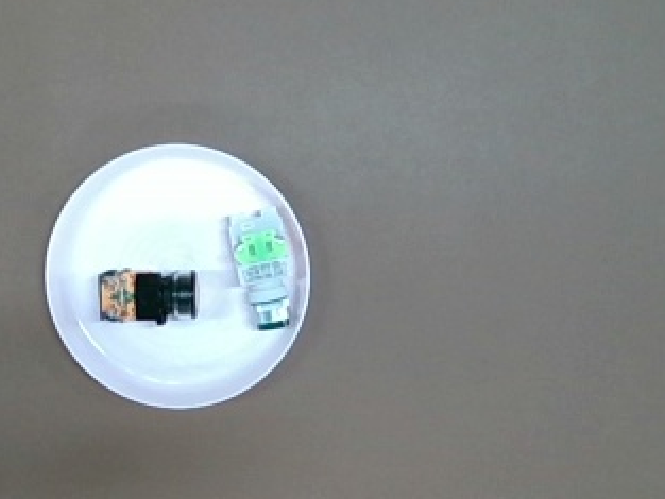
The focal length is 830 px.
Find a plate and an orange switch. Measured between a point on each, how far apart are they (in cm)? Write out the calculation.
Plate: pixel (173, 370), depth: about 60.0 cm
Orange switch: pixel (143, 296), depth: about 56.2 cm
Difference in the image plane: about 5.4 cm
Depth difference = 60.0 - 56.2 = 3.8 cm
Distance = sqrt(difference in the image plane^2 + depth difference^2) = sqrt(5.4^2 + 3.8^2) = 6.6 cm
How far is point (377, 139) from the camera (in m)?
0.572
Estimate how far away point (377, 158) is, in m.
0.575
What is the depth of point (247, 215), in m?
0.572
